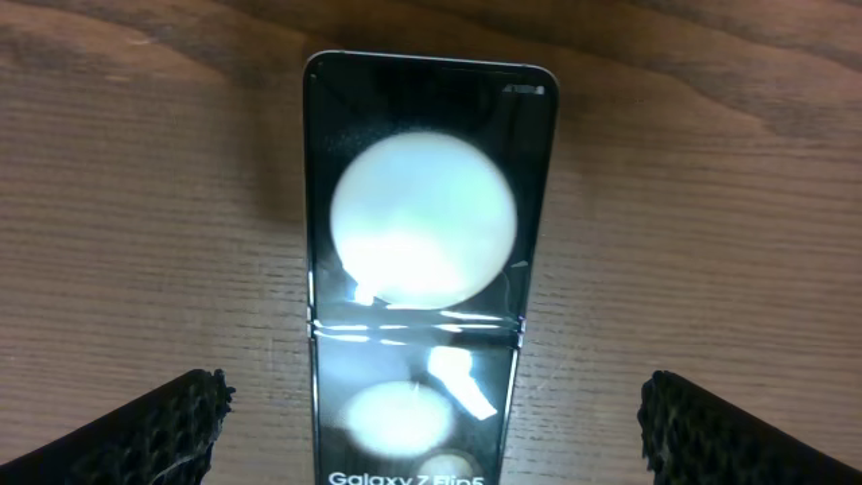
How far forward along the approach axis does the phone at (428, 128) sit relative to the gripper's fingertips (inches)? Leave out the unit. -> 2.1
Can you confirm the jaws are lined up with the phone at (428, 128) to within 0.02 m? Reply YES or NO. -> NO
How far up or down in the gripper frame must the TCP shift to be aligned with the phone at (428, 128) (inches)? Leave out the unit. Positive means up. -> 1.9
